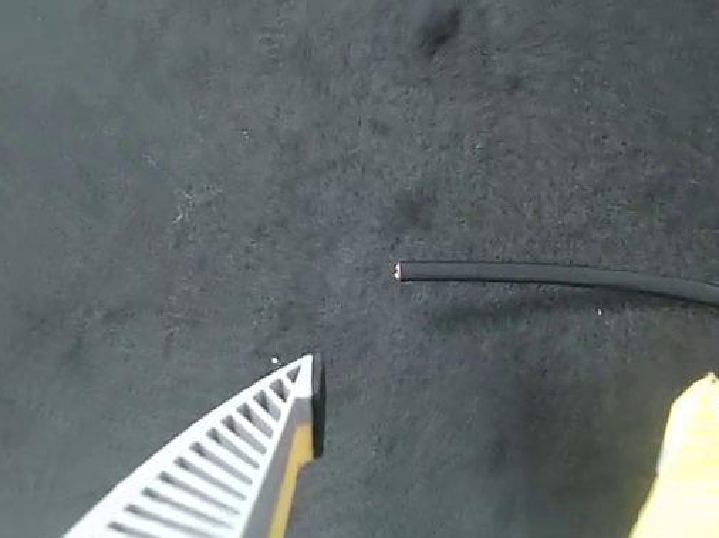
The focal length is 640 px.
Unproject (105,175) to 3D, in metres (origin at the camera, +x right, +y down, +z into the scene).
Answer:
(-0.092, -0.034, 0.233)

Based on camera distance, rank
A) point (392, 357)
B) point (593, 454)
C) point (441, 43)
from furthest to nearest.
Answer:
point (441, 43), point (392, 357), point (593, 454)

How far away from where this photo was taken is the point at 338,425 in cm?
18.4

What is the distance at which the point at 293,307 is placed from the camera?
0.198 meters

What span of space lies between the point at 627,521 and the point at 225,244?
0.140 m

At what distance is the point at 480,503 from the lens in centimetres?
16.8

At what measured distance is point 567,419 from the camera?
0.169m

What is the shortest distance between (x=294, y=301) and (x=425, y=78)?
8.4 centimetres

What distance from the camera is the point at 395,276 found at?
192 mm

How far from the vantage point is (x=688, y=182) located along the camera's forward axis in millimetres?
178

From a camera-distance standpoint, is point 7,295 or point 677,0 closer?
point 677,0

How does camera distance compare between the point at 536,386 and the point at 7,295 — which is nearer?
the point at 536,386

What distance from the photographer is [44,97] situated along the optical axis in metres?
0.253

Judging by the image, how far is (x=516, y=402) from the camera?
0.568 feet

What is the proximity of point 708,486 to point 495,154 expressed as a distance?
12.4 centimetres

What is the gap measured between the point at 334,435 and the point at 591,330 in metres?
0.076

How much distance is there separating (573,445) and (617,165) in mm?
79

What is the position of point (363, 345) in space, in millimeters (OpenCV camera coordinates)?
(1, 22, 189)

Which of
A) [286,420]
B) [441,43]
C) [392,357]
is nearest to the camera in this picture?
[286,420]

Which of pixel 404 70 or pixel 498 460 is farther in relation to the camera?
pixel 404 70

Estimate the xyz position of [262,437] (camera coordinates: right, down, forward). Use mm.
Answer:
(-15, 27, 102)

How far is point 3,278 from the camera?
0.231 m

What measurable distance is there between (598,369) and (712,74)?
9.1 cm
